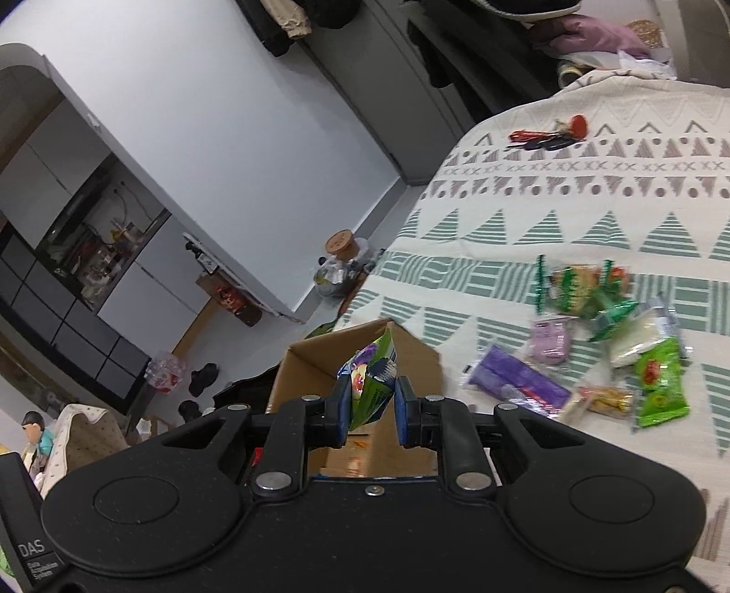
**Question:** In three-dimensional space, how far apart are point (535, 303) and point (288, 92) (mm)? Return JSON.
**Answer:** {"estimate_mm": 1395}

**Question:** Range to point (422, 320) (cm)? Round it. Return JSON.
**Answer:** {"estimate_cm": 42}

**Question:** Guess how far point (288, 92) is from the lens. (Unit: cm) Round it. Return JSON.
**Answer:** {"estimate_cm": 125}

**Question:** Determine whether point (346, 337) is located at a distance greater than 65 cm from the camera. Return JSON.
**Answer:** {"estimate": false}

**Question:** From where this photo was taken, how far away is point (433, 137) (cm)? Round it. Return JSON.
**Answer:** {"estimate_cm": 136}

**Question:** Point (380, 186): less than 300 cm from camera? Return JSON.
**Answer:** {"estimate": true}

